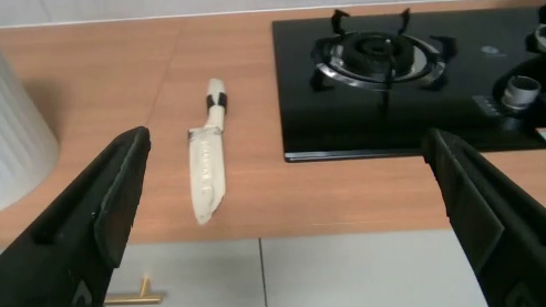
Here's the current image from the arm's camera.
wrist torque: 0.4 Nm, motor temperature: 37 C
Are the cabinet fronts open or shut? Shut
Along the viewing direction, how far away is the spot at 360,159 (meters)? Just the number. 0.442
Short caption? Kitchen counter with knife and stove
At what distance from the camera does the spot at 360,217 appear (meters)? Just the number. 0.383
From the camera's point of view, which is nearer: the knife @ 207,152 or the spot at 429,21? knife @ 207,152
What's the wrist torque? The wrist torque is 0.4 Nm.
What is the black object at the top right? It is a gas stove.
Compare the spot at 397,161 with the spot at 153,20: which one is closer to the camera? spot at 397,161
